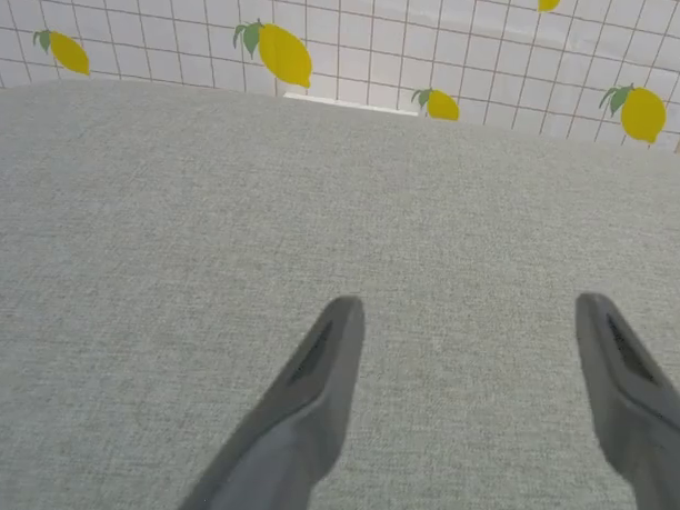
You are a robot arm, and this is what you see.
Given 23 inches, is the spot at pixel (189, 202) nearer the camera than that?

Yes.

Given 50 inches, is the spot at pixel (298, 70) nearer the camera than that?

Yes.

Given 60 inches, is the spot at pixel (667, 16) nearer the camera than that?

Yes.

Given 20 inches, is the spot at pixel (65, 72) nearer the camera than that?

No.

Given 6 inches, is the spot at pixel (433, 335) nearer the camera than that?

No.

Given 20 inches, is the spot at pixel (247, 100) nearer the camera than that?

Yes.

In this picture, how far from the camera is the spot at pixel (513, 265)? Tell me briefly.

Looks like 9.6 inches.

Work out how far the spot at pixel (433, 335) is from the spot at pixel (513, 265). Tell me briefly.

Close to 2.4 inches.

